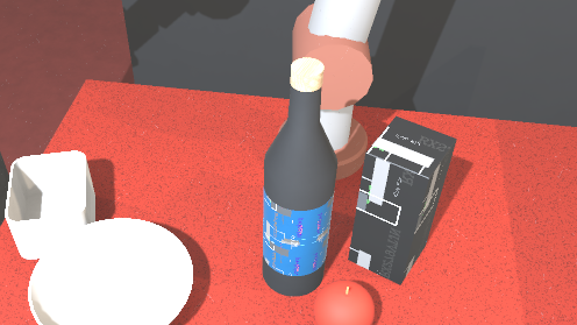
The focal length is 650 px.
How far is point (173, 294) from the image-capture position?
29.59 inches

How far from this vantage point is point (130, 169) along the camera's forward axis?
0.930 metres

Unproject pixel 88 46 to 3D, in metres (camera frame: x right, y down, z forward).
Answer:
(-0.824, -0.479, 2.667)

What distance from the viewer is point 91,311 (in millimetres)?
744

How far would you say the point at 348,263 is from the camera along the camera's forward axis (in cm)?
82.0

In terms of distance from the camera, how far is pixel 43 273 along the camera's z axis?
0.740m

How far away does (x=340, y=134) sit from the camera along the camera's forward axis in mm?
908

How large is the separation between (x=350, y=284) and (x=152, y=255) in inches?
9.73

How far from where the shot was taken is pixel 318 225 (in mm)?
702

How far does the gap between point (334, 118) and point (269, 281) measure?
24.0cm

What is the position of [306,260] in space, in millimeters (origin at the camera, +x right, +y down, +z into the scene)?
(20, 111, 735)

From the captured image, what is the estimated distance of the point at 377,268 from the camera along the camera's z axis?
0.802 meters

